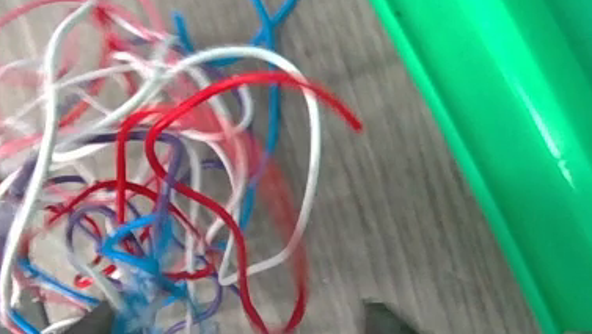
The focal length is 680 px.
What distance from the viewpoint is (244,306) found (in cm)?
17.7

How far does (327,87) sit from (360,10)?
0.020 metres

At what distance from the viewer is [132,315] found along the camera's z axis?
142 millimetres

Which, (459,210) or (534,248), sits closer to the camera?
(534,248)

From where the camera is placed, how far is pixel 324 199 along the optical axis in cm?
17.5

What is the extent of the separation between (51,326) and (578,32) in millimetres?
178

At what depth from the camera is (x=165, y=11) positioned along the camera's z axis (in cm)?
19.1

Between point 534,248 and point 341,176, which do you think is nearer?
point 534,248

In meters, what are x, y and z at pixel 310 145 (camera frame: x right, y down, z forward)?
(0.003, -0.005, 0.176)

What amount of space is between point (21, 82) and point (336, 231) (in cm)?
11.6

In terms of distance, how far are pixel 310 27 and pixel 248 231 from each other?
56 millimetres

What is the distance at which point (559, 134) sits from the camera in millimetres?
107

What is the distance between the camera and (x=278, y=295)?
0.603ft

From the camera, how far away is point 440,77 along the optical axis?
0.123m

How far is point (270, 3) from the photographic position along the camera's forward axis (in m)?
0.177

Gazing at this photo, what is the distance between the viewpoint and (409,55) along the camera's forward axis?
128 millimetres

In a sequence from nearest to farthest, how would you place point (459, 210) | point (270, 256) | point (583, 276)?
point (583, 276), point (459, 210), point (270, 256)

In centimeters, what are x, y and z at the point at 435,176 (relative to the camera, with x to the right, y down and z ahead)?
(3.3, 0.3, 16.2)

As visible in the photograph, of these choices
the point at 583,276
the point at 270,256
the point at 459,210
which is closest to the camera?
the point at 583,276

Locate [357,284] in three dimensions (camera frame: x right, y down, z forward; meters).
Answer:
(0.015, 0.030, 0.174)

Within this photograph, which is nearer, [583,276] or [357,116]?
[583,276]

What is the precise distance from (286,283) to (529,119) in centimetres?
9.2
